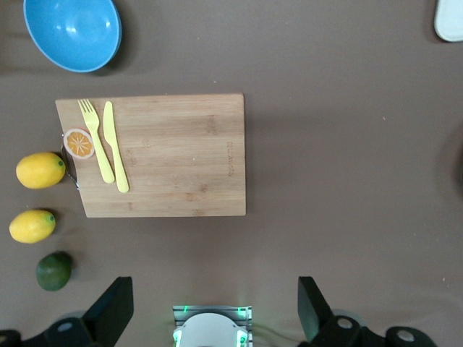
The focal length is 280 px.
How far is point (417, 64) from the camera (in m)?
0.461
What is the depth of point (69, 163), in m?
0.539
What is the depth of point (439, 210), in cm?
56.2
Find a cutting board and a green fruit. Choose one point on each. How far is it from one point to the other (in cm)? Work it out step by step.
Cutting board: at (182, 141), depth: about 50.9 cm
Green fruit: at (53, 270), depth: about 58.3 cm
Offset across the image: about 38.7 cm
Depth offset = 58.3 - 50.9 = 7.4 cm
Total distance = sqrt(offset across the image^2 + depth offset^2) = sqrt(38.7^2 + 7.4^2) = 39.4 cm
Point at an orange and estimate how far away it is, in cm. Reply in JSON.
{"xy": [77, 140], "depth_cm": 50.8}
